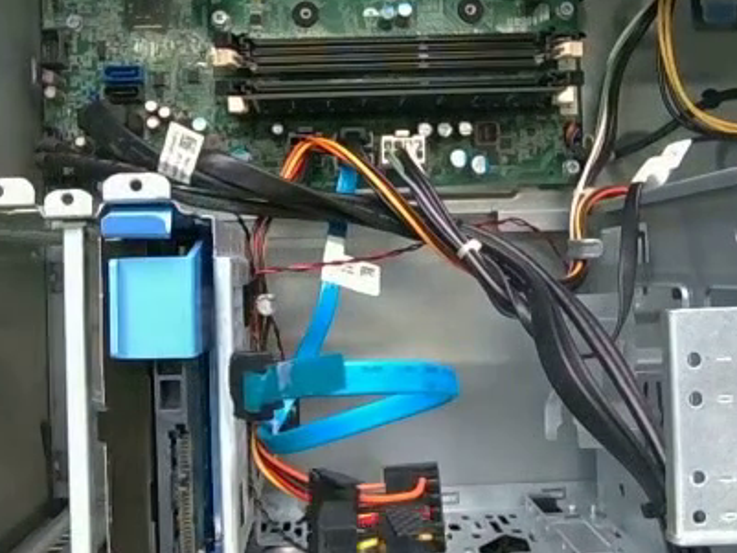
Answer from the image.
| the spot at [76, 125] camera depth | 0.319 m |
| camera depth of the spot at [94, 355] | 0.192 m |
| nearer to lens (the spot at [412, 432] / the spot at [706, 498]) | the spot at [706, 498] |
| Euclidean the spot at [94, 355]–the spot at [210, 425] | 0.037 m |
